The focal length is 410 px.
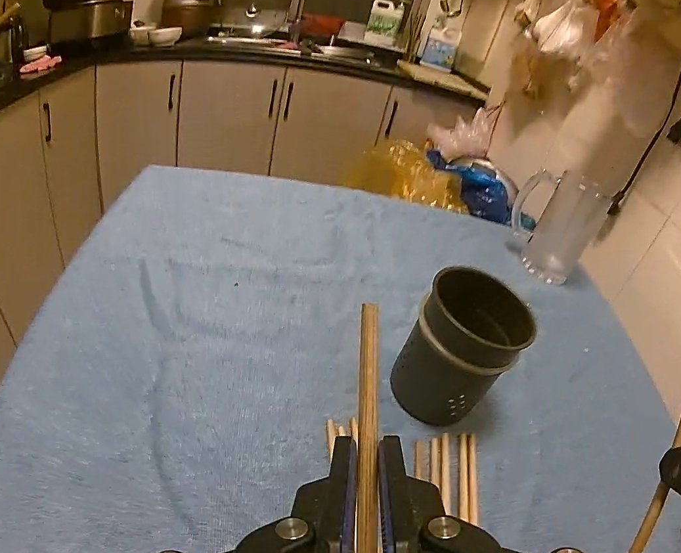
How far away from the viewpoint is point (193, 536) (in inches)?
7.56

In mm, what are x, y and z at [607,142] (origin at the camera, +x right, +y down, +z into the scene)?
(567, -321, 711)

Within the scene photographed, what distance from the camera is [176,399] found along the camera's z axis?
0.873 ft

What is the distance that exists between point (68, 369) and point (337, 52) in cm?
153.6

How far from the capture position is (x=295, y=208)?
51.2cm

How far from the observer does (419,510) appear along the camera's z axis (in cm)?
8.1

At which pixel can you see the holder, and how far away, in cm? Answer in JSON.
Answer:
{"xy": [460, 352], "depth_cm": 24.7}

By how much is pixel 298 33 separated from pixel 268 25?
217mm

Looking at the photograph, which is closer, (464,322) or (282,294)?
(464,322)

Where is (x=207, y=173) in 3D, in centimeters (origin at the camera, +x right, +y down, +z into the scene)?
(-19.1, -15.3, 54.9)

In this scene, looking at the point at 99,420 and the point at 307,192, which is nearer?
the point at 99,420

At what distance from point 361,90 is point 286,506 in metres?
1.36

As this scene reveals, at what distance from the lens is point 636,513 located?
248 mm

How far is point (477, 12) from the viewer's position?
1398mm

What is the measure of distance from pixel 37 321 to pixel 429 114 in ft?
4.53

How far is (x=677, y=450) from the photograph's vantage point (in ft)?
0.39

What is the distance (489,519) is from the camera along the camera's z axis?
0.772ft

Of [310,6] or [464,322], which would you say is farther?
[310,6]
